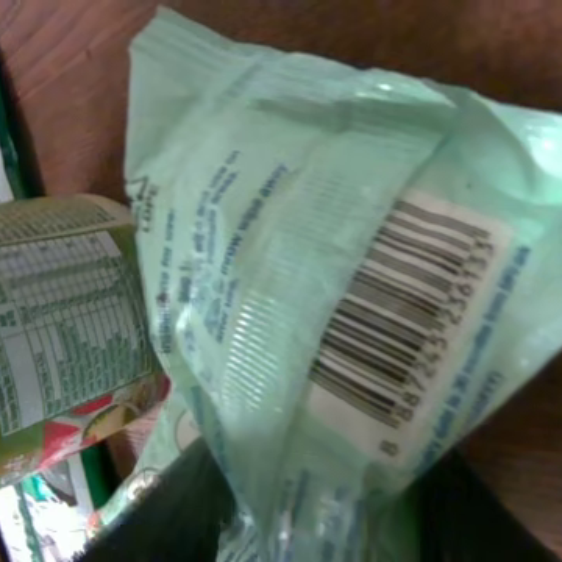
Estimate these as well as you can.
### In the gripper frame, what is the left/right and up/down move toward the pale green packet at pixel (401,227)?
1 cm to the right and 5 cm up in the gripper's own frame.

